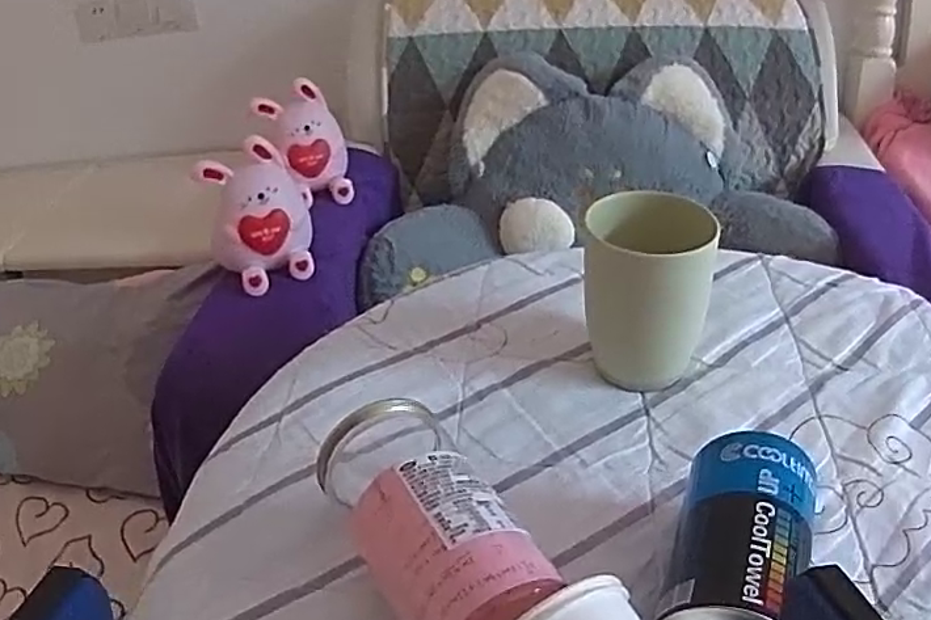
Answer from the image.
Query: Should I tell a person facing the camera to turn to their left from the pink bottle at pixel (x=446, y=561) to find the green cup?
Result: yes
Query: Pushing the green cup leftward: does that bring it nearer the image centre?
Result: yes
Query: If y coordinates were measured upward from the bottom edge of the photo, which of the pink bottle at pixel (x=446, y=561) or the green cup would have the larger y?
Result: the green cup
